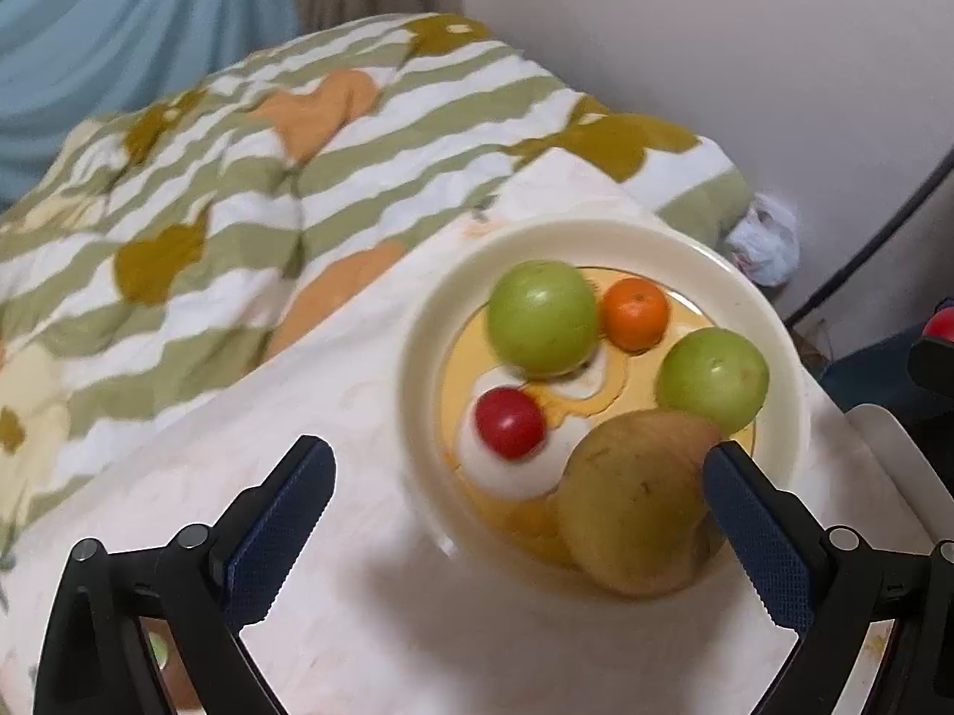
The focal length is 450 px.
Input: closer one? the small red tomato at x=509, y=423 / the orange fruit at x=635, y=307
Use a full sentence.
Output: Between the small red tomato at x=509, y=423 and the orange fruit at x=635, y=307, the one closer to the camera is the small red tomato.
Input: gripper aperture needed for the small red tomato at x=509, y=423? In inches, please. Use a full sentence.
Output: The breadth of the small red tomato at x=509, y=423 is about 1.1 inches.
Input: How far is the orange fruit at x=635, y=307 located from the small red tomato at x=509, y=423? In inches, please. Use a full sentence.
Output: The segment joining the orange fruit at x=635, y=307 and the small red tomato at x=509, y=423 has a length of 3.2 inches.
